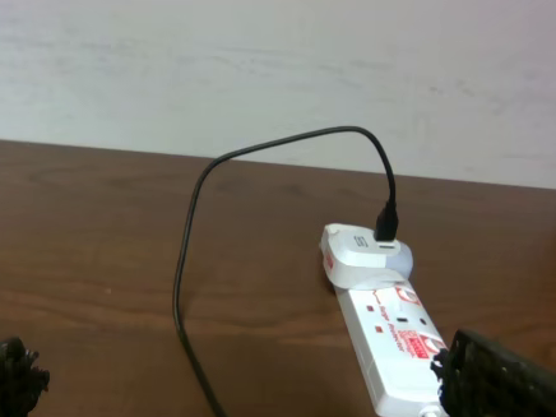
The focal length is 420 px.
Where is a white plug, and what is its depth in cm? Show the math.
Pixel: (395, 338)
Edges: (356, 227), (422, 412)
Span in pixels = sqrt((422 - 356)^2 + (412 - 227)^2) = 196 px
Real span: about 15.3 cm
Distance = focal length * real span / span in pixels = 420 * 15.3 / 196 = 32.8 cm
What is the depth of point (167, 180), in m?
0.546
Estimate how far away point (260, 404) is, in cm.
27.4
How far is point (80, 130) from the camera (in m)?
0.603
